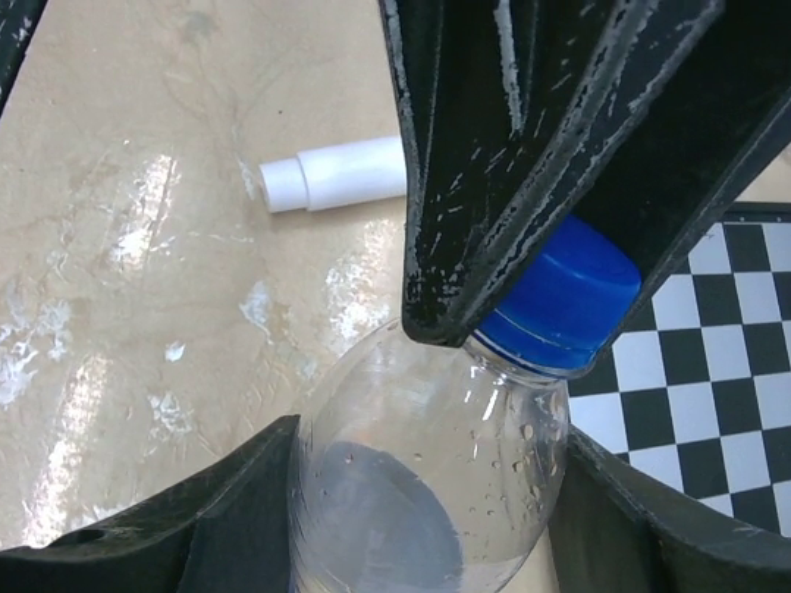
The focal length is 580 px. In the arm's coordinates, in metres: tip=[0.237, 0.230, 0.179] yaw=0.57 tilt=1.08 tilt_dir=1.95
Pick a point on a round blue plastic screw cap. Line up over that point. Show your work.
Round blue plastic screw cap: at (562, 301)
Spot straight below the gripper: (424, 430)
Error right in the image ≈ 0.001 m
Error up in the image ≈ 0.016 m
Image right, in the arm's axes = (cos(yaw), sin(yaw)) = (cos(0.57), sin(0.57)) = (0.842, 0.540)
Image up, in the arm's axes = (-sin(yaw), cos(yaw)) = (-0.540, 0.842)
Move = error right · image right + error up · image up = 0.001 · (0.842, 0.540) + 0.016 · (-0.540, 0.842) = (-0.008, 0.014) m
Target = tip + move = (0.237, 0.230) + (-0.008, 0.014) = (0.229, 0.244) m
Length of the move = √((-0.008)² + 0.014²) = 0.016 m
Lined up before the move (within 0.02 m)? 0.016 < 0.02, so yes
